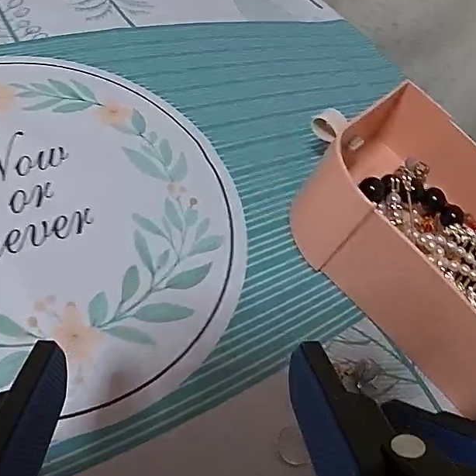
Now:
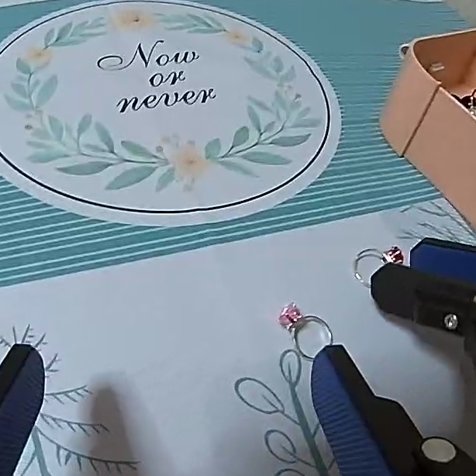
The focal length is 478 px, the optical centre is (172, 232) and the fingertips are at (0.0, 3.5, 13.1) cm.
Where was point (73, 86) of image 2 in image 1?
out of view
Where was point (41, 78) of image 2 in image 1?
out of view
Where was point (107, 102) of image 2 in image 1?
out of view
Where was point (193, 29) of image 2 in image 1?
[59, 105]
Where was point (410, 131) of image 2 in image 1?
[332, 249]
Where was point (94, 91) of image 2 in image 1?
out of view
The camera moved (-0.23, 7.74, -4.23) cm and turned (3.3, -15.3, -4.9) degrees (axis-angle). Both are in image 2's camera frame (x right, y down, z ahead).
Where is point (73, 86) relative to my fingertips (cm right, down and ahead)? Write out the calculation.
Match in image 1: out of view, so can't triangulate
Depth ~ 23.9 cm
Right of the camera ~ -5.2 cm
Down from the camera ~ -7.7 cm
Offset = (right, down, depth) - fingertips = (-5.2, -7.7, 23.9) - (0.0, 3.5, 13.1) = (-5.2, -11.2, 10.8) cm
If I closed now, would that point be between the fingertips? no
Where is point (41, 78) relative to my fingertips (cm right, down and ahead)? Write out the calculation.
Match in image 1: out of view, so can't triangulate
Depth ~ 24.2 cm
Right of the camera ~ -7.1 cm
Down from the camera ~ -8.3 cm
Offset = (right, down, depth) - fingertips = (-7.1, -8.3, 24.2) - (0.0, 3.5, 13.1) = (-7.1, -11.8, 11.1) cm
If I closed now, would that point be between the fingertips? no
